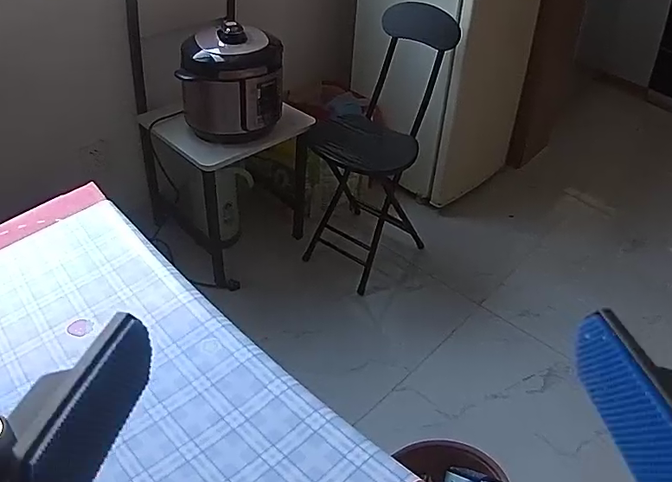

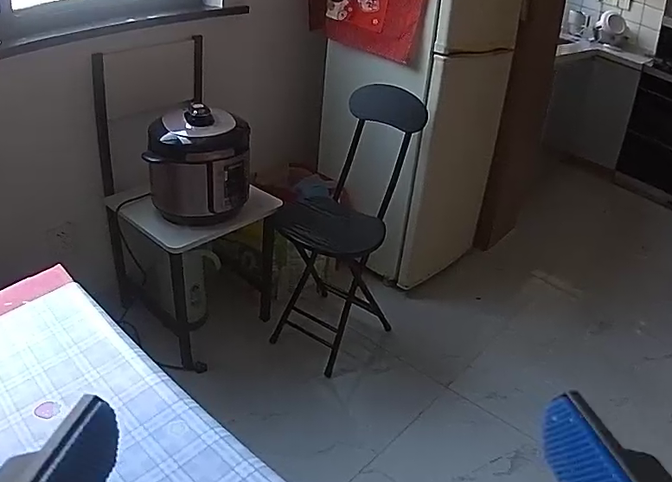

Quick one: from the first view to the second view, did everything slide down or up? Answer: down
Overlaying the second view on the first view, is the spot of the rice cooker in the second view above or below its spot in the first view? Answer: below
